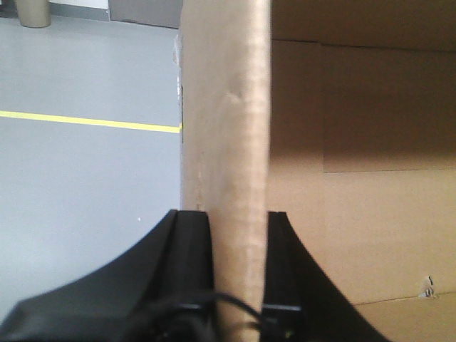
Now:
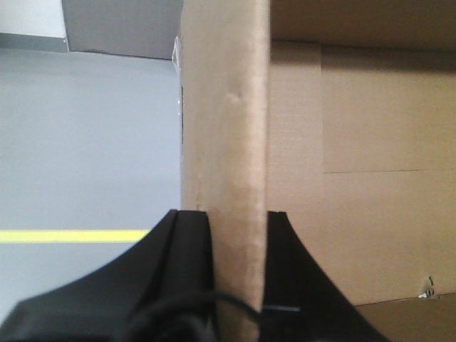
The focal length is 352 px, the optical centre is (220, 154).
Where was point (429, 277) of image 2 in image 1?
[428, 277]
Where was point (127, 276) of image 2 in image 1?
on the gripper
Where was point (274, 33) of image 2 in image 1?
[274, 35]
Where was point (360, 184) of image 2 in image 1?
[359, 185]
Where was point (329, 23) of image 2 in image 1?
[328, 24]
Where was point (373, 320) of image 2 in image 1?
[372, 319]
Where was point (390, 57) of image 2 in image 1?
[389, 58]
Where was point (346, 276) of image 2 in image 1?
[345, 276]
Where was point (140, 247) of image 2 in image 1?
on the gripper
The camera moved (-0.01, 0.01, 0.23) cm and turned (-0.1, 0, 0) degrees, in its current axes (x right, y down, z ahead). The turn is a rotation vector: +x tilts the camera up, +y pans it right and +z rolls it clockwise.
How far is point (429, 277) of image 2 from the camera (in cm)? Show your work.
In image 1: (428, 277)
Lens distortion: small
With the camera's turn undone = (428, 277) rotated by (0.1, 0, 0) degrees = (428, 276)
Shift in x = 428 - 429 = -1 px, too small to triangulate
Estimated depth ≈ 36.8 cm
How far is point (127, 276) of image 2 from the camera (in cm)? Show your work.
In image 1: it moves with the camera, so can't triangulate
Estimated depth ≈ 7.2 cm
